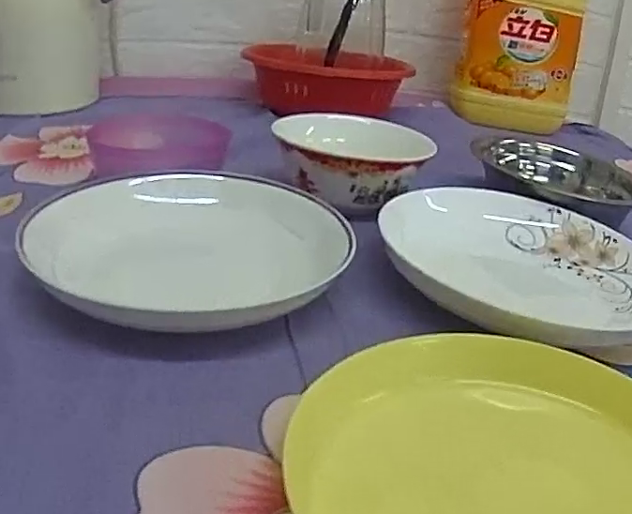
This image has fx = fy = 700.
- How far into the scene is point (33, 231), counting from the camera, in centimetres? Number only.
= 35.0
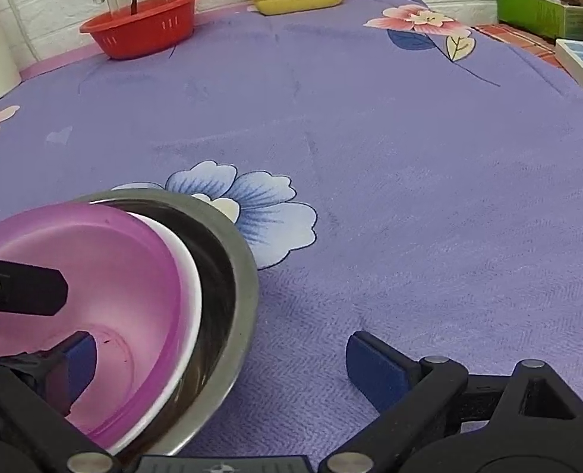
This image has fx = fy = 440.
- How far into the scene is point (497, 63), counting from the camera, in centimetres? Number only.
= 34.0
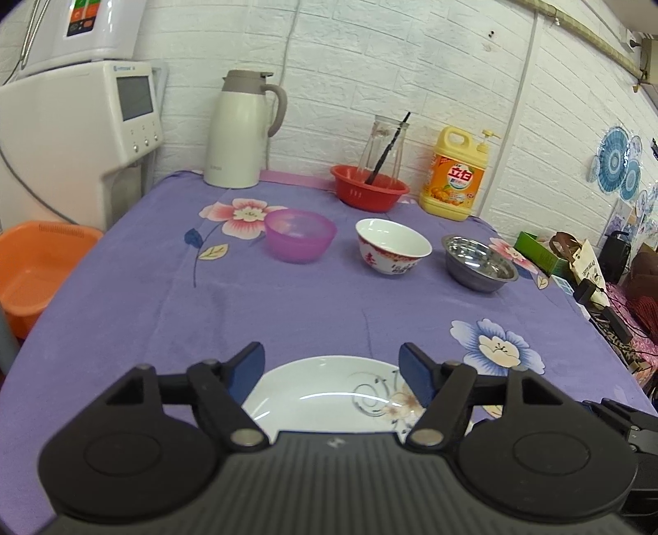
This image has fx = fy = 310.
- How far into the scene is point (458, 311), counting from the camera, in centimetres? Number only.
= 39.5
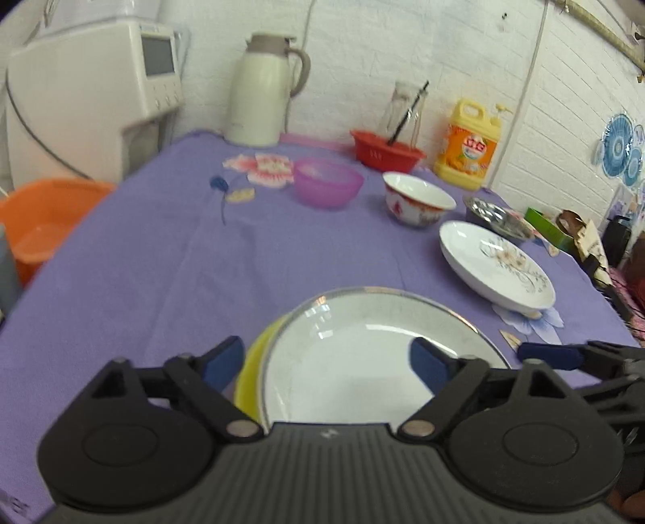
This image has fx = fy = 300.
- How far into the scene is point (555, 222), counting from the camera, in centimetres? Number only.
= 85.3
